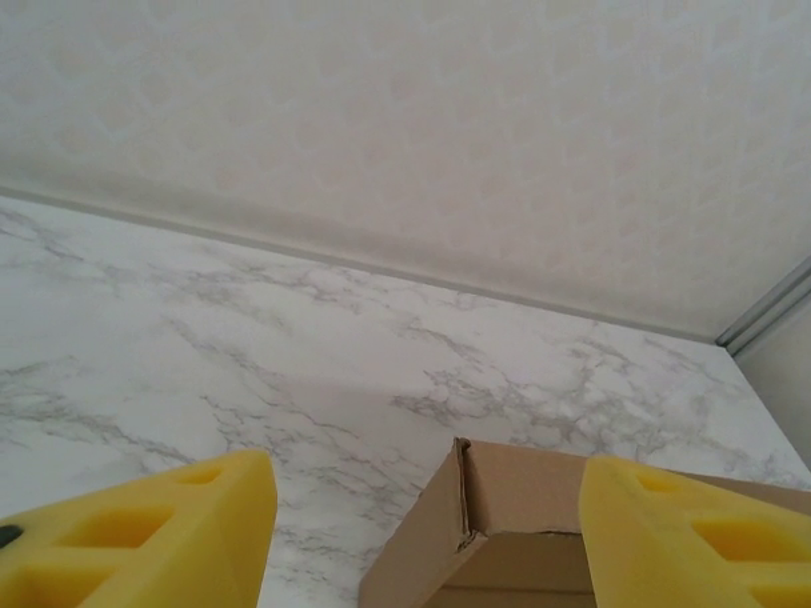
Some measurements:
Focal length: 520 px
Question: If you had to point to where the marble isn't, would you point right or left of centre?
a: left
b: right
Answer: b: right

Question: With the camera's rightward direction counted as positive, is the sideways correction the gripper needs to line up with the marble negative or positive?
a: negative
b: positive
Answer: a: negative

